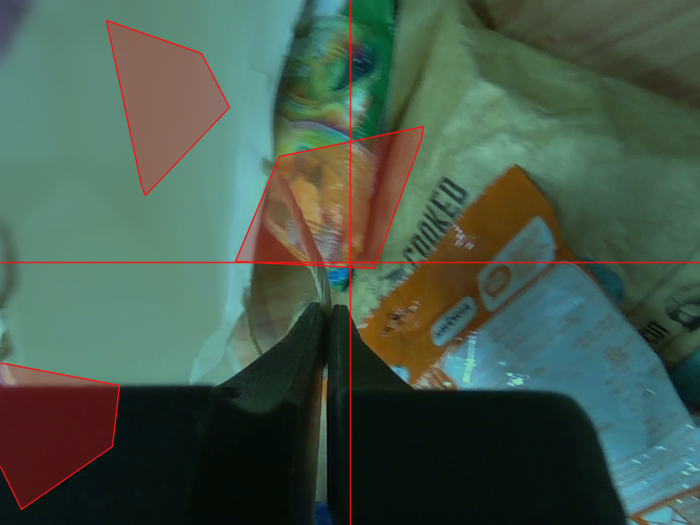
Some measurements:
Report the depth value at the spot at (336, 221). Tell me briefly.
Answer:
Depth: 0.171m.
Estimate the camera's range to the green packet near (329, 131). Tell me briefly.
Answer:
0.167m from the camera.
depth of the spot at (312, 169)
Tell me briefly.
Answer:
Roughly 0.177m from the viewpoint.
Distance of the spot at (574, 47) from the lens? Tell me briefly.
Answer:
Its depth is about 0.148m.
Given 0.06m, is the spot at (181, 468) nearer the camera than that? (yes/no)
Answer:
yes
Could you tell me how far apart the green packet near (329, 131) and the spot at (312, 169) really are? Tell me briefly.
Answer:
They're about 0.018m apart.
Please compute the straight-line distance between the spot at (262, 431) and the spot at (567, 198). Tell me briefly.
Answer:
My estimate is 0.118m.
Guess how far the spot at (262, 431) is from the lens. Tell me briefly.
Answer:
The camera is 0.044m from the spot at (262, 431).
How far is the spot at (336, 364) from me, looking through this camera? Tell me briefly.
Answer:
Depth: 0.092m.
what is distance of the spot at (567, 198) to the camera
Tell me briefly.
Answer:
It's 0.128m away.
